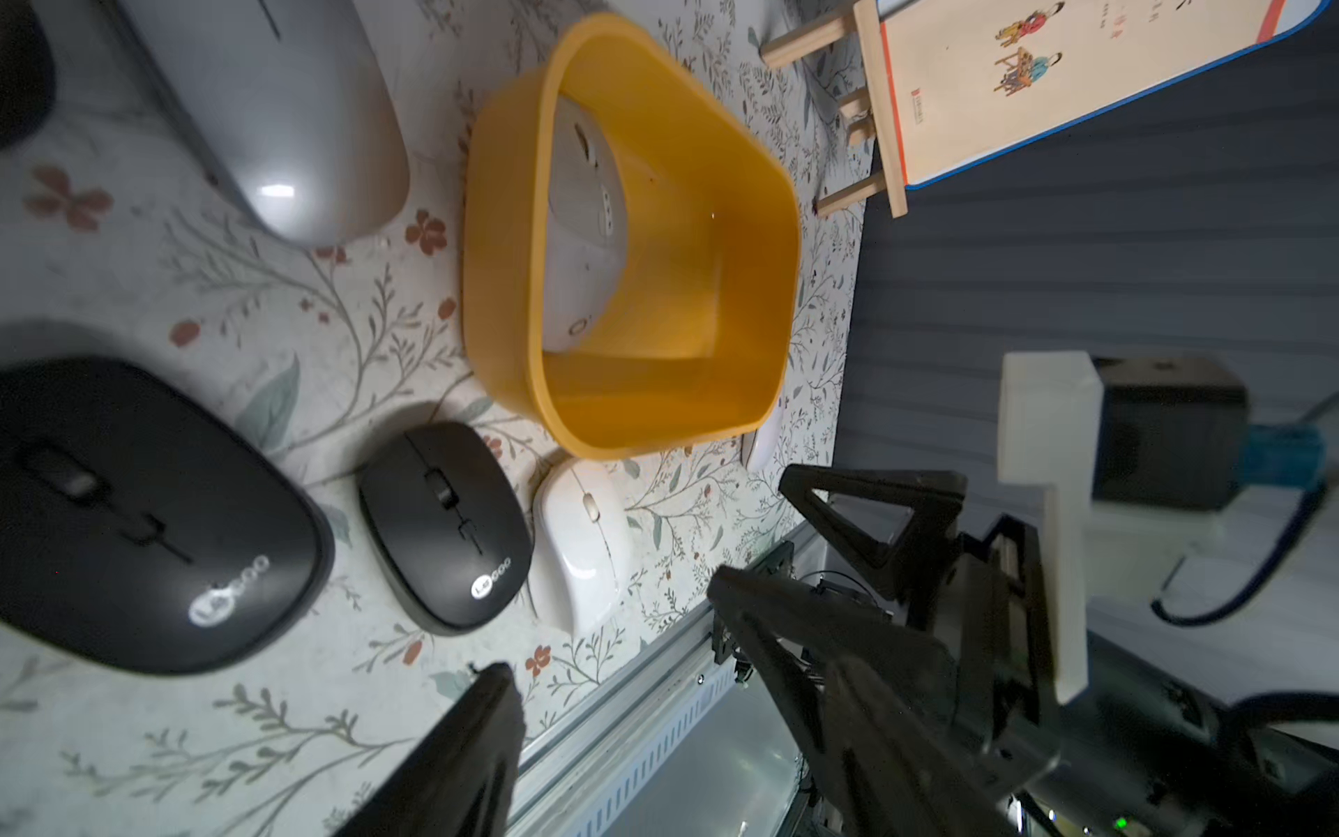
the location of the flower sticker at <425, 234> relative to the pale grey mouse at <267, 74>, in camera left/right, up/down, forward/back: 0.010 meters to the right, 0.017 meters down and 0.064 meters forward
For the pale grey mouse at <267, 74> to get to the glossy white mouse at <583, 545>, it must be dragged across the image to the right.
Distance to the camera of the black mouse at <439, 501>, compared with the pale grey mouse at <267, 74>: farther.
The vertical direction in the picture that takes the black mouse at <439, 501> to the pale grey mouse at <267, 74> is up.
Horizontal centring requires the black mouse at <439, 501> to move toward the right.
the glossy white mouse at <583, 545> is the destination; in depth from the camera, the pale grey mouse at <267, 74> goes farther
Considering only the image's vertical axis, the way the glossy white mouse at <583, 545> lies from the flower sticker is down.
